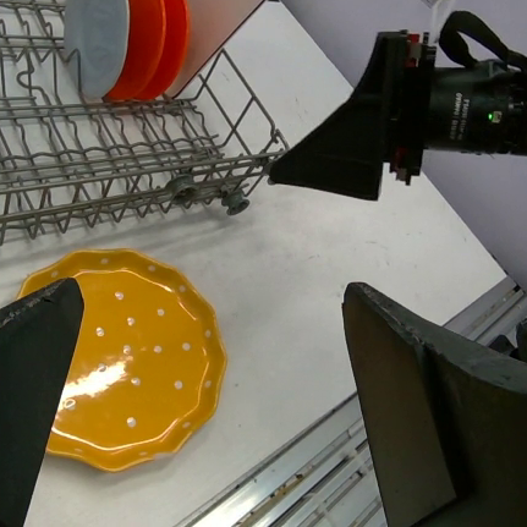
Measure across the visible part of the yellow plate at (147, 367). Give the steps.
Actual size ≈ 18.8 cm
Opposite edges: (109, 251), (146, 460)
Apparent size = √((146 - 109)² + (460 - 251)²) = 212 px
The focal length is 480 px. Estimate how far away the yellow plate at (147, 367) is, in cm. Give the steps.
Depth = focal length × actual size / apparent size = 480 × 18.8 / 212 = 42.6 cm
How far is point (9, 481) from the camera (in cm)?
10.3
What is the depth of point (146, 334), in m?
0.442
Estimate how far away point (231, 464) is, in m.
0.419
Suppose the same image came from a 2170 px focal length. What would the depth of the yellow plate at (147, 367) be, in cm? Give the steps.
Depth = focal length × actual size / apparent size = 2170 × 18.8 / 212 = 192.4 cm
